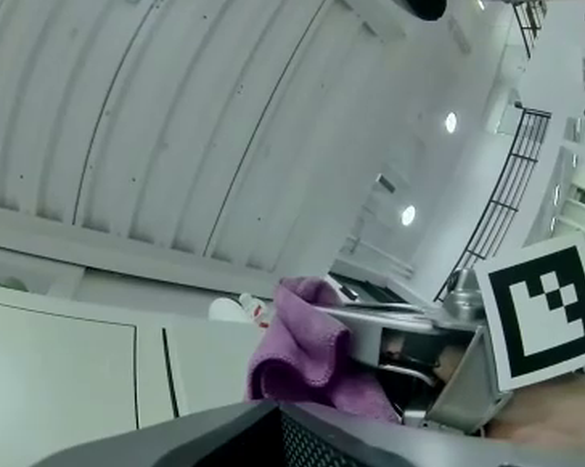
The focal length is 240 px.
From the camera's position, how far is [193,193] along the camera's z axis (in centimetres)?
123.9

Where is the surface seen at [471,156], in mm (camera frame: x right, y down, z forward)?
(4902, -2285, 5896)

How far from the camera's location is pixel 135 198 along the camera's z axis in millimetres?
1090

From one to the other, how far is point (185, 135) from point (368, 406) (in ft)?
4.266

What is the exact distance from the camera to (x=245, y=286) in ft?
4.476

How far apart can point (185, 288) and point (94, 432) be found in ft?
3.880

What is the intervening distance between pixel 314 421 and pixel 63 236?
1.298m

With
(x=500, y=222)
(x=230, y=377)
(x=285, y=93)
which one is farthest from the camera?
(x=500, y=222)

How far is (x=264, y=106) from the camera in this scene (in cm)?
126.2

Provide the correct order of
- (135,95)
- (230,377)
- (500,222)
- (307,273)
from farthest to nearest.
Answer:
(500,222) > (307,273) > (135,95) > (230,377)

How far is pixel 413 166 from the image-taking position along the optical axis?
17.831ft

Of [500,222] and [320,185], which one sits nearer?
[320,185]

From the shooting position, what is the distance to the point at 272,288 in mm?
1475

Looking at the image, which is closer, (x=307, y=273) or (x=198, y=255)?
(x=198, y=255)

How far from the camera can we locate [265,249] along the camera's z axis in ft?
5.176

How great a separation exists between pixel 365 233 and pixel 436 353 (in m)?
5.533

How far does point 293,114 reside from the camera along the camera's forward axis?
1355 millimetres

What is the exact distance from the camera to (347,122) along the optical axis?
1.498 meters

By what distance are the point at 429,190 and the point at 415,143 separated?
1.402 meters

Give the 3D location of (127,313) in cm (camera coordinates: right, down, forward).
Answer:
(-19.2, 8.8, 23.6)

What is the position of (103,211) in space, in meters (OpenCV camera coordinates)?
(-0.925, -0.143, 1.024)

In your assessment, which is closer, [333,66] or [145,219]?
[145,219]

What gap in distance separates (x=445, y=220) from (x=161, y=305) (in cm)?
702.4
